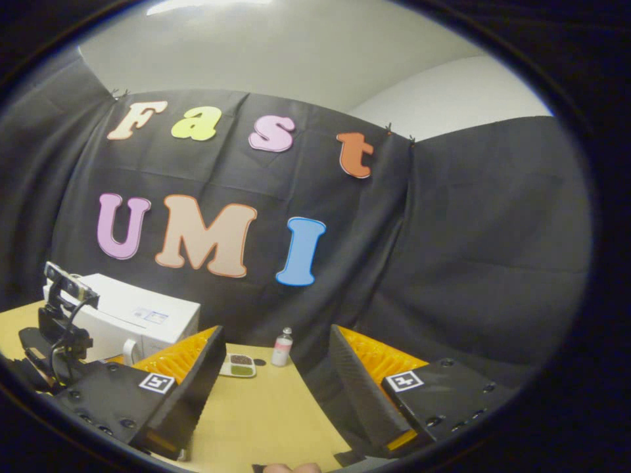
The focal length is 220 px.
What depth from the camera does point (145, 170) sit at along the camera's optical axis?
0.640 m

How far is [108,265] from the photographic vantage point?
564mm

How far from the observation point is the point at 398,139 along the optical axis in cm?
108.5

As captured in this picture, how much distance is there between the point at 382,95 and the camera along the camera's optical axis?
1.765 meters

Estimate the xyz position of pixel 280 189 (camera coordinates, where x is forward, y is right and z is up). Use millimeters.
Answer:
(825, -135, 217)

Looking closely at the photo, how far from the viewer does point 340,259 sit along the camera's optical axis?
90.1 centimetres

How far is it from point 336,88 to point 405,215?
6.638 feet

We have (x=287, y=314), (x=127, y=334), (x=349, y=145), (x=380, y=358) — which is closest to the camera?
(x=380, y=358)

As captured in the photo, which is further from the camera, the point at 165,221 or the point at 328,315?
the point at 328,315

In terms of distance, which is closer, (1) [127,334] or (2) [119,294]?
(1) [127,334]

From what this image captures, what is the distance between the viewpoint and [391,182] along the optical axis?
3.263ft

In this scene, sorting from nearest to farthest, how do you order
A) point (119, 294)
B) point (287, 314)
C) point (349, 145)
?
point (119, 294)
point (287, 314)
point (349, 145)

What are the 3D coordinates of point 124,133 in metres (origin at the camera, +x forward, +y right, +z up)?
(0.586, -0.914, 0.615)

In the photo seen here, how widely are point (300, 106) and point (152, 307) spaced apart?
1204mm

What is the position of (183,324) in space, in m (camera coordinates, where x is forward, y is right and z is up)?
(0.413, -0.328, -0.260)

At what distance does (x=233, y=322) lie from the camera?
758 millimetres

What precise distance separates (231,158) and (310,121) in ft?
1.529

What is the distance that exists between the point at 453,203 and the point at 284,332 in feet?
2.955

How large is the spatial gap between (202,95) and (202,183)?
623mm

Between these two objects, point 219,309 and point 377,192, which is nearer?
point 219,309

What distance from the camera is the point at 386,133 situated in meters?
1.088

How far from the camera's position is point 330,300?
89.2 cm

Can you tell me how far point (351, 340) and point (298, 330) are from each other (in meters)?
0.834
